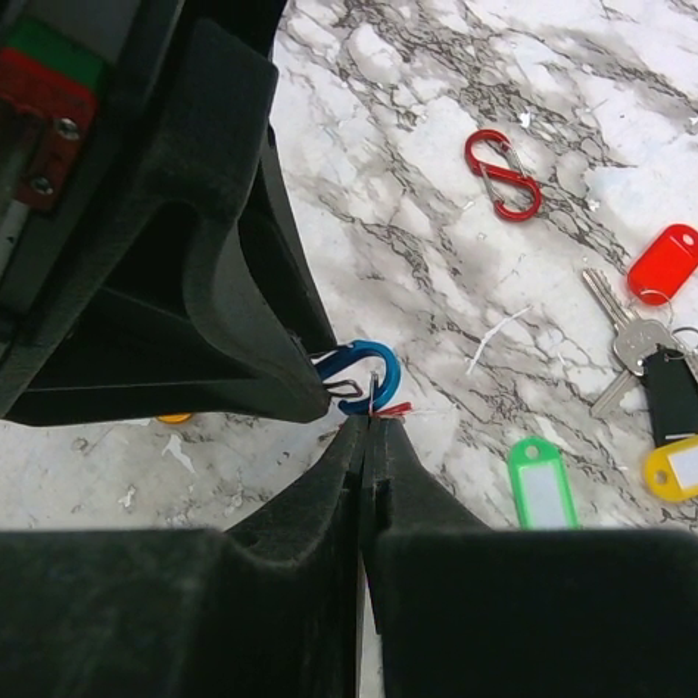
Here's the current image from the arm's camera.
open gripper how much for the red tag near (675, 256) (cm)? Roughly is fine.
2 centimetres
Guess how far the red clip near (517, 177) is from the lens.
A) 72 centimetres
B) 27 centimetres
C) 119 centimetres
D) 44 centimetres
B) 27 centimetres
Estimate the distance from the camera to the green-tagged key near (536, 467).
A) 78 centimetres
B) 24 centimetres
C) 43 centimetres
D) 142 centimetres
B) 24 centimetres
Tell me how far it is between the red clip near (517, 177) and the green-tagged key near (536, 467).
A) 26 centimetres
B) 13 centimetres
B) 13 centimetres
